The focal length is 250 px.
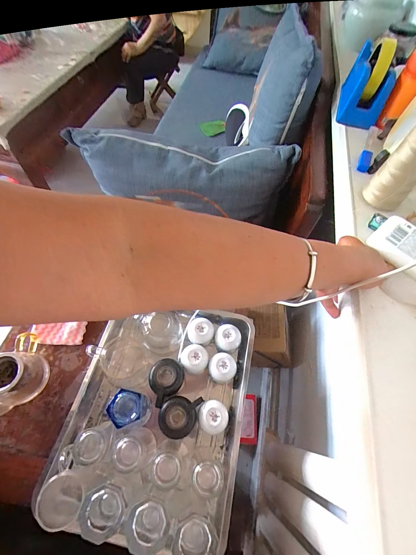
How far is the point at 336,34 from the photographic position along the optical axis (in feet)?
2.273

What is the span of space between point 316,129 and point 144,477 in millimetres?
856

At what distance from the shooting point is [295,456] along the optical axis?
1.790 feet

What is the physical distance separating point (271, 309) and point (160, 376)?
1.266 feet

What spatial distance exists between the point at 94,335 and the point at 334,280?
53.2 cm

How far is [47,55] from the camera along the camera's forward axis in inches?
52.88

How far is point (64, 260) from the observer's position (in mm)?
142

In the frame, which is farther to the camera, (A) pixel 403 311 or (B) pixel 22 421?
(B) pixel 22 421

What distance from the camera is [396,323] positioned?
29.0 centimetres

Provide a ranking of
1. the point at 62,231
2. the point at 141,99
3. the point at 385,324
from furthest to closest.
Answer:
1. the point at 141,99
2. the point at 385,324
3. the point at 62,231

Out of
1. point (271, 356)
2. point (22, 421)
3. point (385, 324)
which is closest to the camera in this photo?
point (385, 324)

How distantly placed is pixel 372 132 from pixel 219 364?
1.772 feet

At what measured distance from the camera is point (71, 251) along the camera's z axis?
0.144 metres

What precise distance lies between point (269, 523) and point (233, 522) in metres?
0.108

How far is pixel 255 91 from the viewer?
743mm

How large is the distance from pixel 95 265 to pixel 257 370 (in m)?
1.089

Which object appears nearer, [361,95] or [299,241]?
[299,241]

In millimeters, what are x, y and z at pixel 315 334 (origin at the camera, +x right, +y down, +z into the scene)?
(308, 163, 709)

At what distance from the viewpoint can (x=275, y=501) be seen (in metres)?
0.614

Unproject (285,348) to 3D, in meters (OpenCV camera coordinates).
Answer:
(0.213, 0.197, 0.686)

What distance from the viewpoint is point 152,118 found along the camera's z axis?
2.076 m

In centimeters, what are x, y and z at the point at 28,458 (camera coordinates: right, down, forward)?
(-34.1, 34.2, 46.9)

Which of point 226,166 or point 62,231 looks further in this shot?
point 226,166
